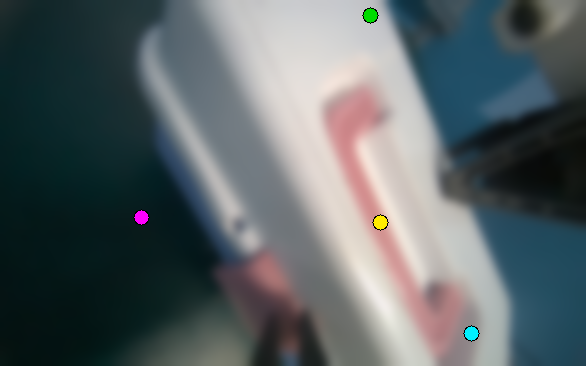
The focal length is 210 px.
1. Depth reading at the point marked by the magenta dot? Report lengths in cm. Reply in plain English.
The point marked by the magenta dot sits about 14 centimetres away.
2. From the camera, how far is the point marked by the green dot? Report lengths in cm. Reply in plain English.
The point marked by the green dot sits about 11 centimetres away.
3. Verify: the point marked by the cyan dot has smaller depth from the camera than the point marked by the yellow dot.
nope
